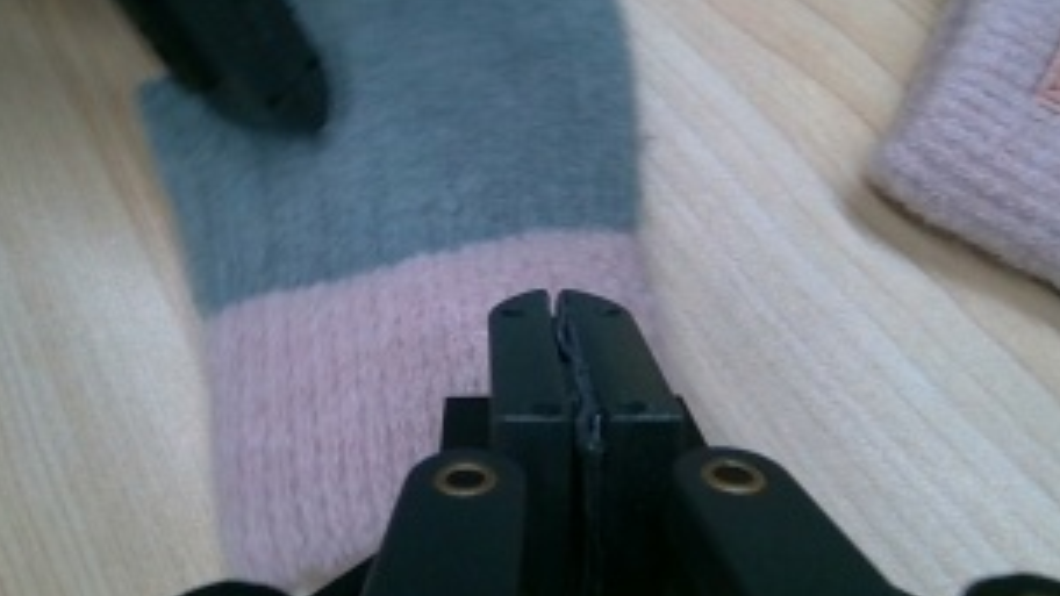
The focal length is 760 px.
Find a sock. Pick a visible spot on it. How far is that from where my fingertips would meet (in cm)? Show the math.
Where the fingertips would meet: pixel (550, 343), depth ≈ 11.2 cm
Sock: pixel (364, 231), depth ≈ 15.7 cm
Forward = object depth − fingertip depth = 15.7 − 11.2 = 4.5 cm
Right of the fingertips ≈ -3.5 cm
Down from the fingertips ≈ -2.0 cm
Total distance = √(forward² + right² + down²) = √(4.5² + (-3.5)² + (-2.0)²) = 6.0 cm
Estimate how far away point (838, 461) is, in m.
0.14
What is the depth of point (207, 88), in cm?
15.3
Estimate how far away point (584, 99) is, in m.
0.17
